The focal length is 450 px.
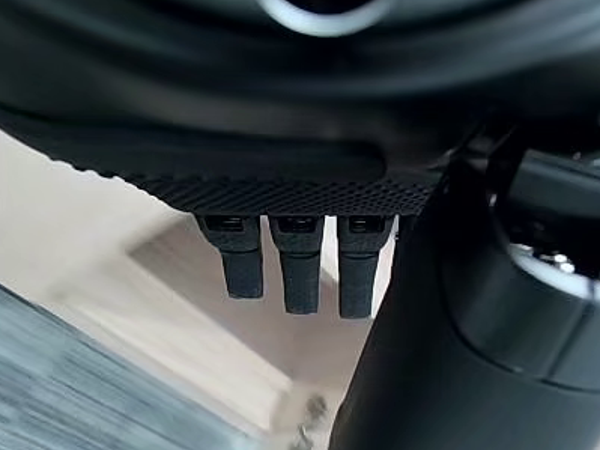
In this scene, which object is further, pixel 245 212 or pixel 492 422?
pixel 245 212

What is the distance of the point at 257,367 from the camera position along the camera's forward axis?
791 mm

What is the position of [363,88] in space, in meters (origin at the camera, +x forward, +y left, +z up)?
(0.055, -0.007, 0.015)

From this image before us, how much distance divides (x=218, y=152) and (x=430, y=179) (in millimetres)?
33

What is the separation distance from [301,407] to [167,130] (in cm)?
70.2

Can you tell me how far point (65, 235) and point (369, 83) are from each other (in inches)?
18.92

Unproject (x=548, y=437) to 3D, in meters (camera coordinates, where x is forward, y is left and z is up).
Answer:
(0.055, -0.033, -0.028)

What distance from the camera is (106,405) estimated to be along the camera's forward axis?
0.672 meters

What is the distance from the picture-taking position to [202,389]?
0.707 metres

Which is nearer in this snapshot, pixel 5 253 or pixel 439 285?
pixel 439 285

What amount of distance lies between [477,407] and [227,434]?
0.823m

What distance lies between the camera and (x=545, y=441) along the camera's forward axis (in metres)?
0.056

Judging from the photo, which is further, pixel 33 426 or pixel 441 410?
pixel 33 426

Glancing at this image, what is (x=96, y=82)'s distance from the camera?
0.059m

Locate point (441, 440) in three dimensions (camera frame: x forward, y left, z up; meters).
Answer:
(0.060, -0.020, -0.030)

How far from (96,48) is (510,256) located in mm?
51

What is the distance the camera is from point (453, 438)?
0.059 metres

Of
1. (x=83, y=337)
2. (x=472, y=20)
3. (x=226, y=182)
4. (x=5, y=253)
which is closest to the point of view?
(x=472, y=20)

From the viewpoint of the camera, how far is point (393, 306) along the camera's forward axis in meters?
0.066

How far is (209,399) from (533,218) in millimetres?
739

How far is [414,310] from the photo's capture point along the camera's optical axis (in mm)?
61

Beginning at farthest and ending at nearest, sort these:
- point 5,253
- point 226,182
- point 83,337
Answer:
1. point 83,337
2. point 5,253
3. point 226,182

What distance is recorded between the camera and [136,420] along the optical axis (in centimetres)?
69.6
